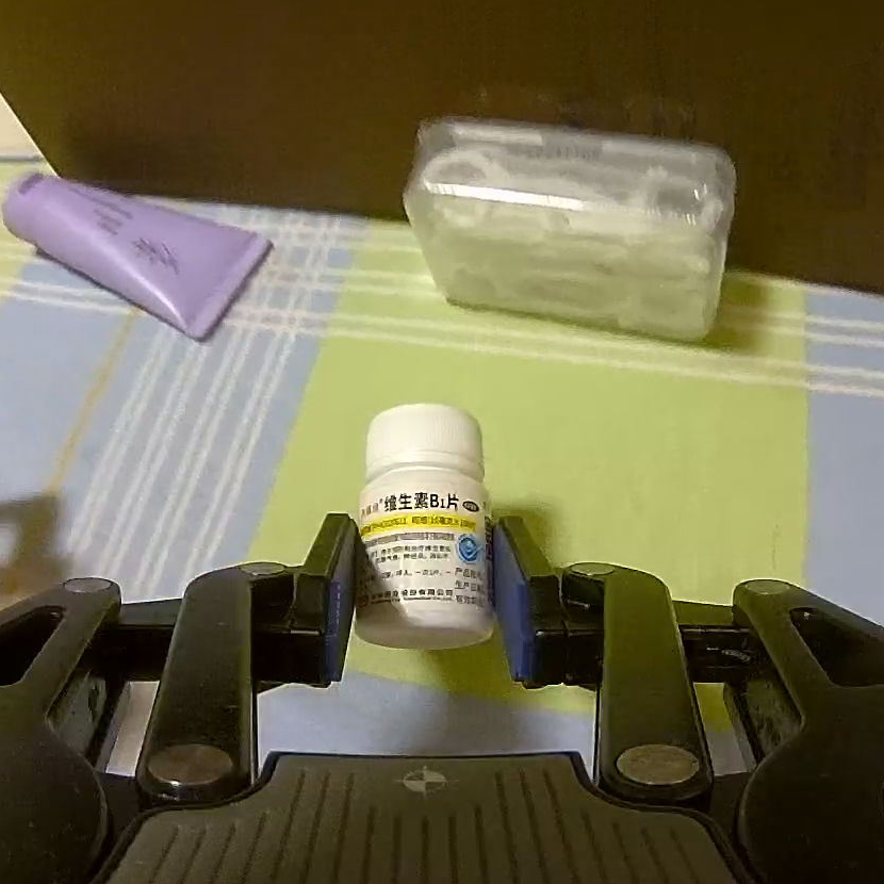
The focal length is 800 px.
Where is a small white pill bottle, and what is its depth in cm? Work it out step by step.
Location: (425, 528)
Edge pixels: (423, 404), (425, 650)
Size in the image = sqrt((425 - 423)^2 + (650 - 404)^2) = 246 px
True size: about 4.5 cm
Depth = focal length * true size / size in the image = 800 * 4.5 / 246 = 14.6 cm
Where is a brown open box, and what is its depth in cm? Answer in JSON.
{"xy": [511, 64], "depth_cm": 19.3}
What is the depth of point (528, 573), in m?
0.107
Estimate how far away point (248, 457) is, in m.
0.232
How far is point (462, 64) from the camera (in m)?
0.198
